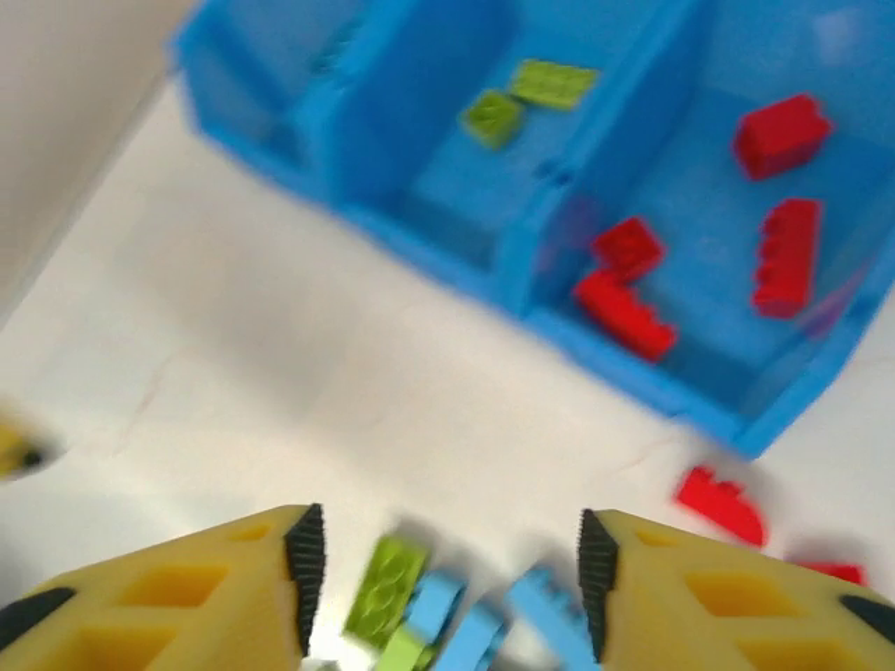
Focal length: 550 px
Name the smaller of the two real objects: the red lego at <781, 136> or the blue brick at <430, 611>.
Answer:
the blue brick
Looking at the picture, would you say the red lego at <781, 136> is left or right of the blue brick at <430, 611>?
Answer:
right
The blue brick at <430, 611> stays where it is. Does the red lego at <781, 136> need to move up or down in the image to get there?
Answer:
down
